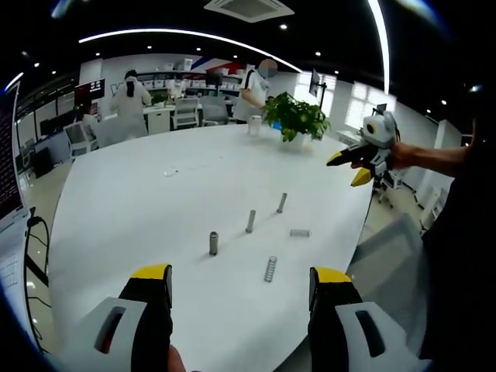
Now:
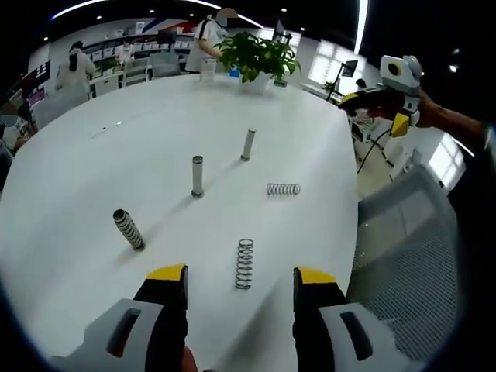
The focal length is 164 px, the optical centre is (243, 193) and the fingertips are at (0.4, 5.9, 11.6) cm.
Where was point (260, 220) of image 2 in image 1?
[283, 250]
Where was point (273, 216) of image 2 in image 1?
[291, 249]
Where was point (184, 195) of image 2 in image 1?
[240, 230]
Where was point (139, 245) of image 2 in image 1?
[214, 252]
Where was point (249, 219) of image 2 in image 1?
[277, 248]
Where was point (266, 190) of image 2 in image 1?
[290, 233]
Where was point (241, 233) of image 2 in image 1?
[271, 255]
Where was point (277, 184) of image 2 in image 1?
[297, 230]
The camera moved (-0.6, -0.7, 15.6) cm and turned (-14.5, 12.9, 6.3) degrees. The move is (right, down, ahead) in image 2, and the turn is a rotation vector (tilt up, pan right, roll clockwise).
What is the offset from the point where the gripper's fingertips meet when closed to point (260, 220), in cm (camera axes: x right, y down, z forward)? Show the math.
Match in image 1: (283, 250)
Lens distortion: too large to triangulate
Depth ≈ 20.0 cm
Right of the camera = (x - centre x) × depth / focal length = (260 - 243) × 20.0 / 164 = 2.1 cm
Down from the camera = (y - centre y) × depth / focal length = (220 - 193) × 20.0 / 164 = 3.3 cm
Offset = (right, down, depth) - fingertips = (2.1, 3.3, 20.0) - (0.4, 5.9, 11.6) = (1.7, -2.6, 8.4) cm
Between the fingers? no
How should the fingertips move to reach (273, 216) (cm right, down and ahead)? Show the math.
Match in image 1: (291, 249)
Lens distortion: too large to triangulate
Depth ≈ 20.8 cm
Right of the camera = (x - centre x) × depth / focal length = (273 - 243) × 20.8 / 164 = 3.8 cm
Down from the camera = (y - centre y) × depth / focal length = (216 - 193) × 20.8 / 164 = 2.9 cm
Offset = (right, down, depth) - fingertips = (3.8, 2.9, 20.8) - (0.4, 5.9, 11.6) = (3.4, -3.0, 9.2) cm
Between the fingers? no
